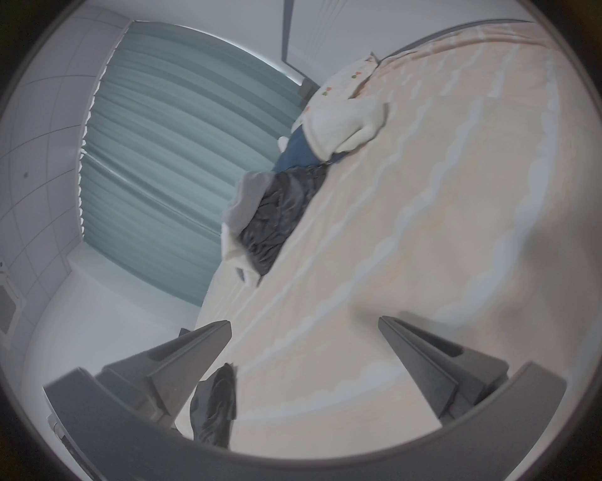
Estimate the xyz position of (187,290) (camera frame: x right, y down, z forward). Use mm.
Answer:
(-1780, 780, 2189)

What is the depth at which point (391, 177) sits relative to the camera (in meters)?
0.154

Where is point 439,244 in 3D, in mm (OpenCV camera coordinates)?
(93, 3, 88)

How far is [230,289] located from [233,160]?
1.284m

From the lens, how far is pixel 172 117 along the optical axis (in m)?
1.014

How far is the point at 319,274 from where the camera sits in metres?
0.188

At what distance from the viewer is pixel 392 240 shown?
4.91 inches

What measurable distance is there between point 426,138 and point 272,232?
0.948ft

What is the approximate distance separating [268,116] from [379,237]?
156.1 centimetres

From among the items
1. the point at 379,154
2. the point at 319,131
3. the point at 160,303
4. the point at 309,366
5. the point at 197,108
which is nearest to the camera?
the point at 309,366

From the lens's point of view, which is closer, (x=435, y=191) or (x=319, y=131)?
(x=435, y=191)

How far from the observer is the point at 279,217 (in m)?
0.328

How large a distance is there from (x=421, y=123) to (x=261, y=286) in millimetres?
377

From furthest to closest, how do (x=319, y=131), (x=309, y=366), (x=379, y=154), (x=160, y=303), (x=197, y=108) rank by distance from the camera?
(x=160, y=303)
(x=197, y=108)
(x=319, y=131)
(x=379, y=154)
(x=309, y=366)

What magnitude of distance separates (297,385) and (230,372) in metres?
0.206

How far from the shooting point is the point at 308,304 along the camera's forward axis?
0.177m

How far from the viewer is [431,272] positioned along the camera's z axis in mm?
86

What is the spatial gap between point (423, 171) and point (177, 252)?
241.5 centimetres

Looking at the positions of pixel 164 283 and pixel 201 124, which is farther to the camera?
pixel 164 283

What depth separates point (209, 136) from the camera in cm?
120.1

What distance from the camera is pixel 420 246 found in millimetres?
101

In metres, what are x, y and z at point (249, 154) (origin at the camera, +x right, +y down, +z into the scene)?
(-0.472, -0.797, 1.357)

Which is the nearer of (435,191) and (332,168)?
(435,191)
